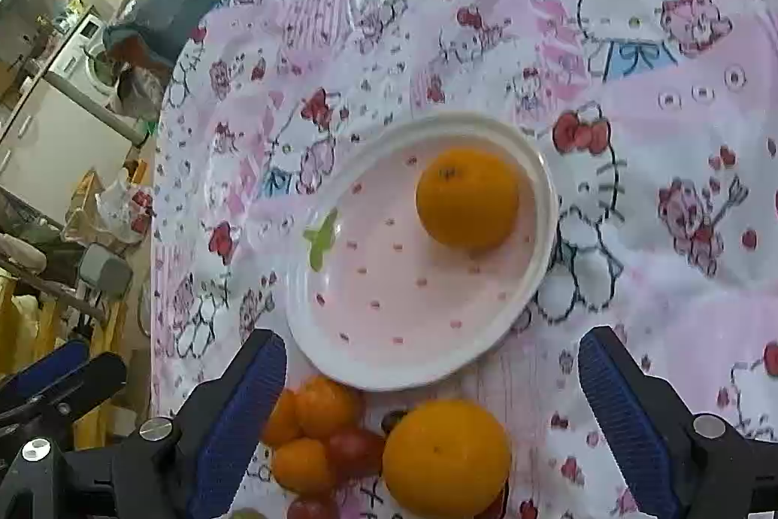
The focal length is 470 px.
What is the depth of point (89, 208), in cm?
169.8
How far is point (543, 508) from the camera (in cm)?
18.2
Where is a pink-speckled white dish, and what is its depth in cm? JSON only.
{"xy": [389, 308], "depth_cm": 30.2}
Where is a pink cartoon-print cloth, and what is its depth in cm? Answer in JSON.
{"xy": [765, 30], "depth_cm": 21.4}
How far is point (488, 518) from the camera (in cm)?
19.6
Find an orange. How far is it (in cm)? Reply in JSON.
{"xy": [448, 450], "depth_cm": 19.2}
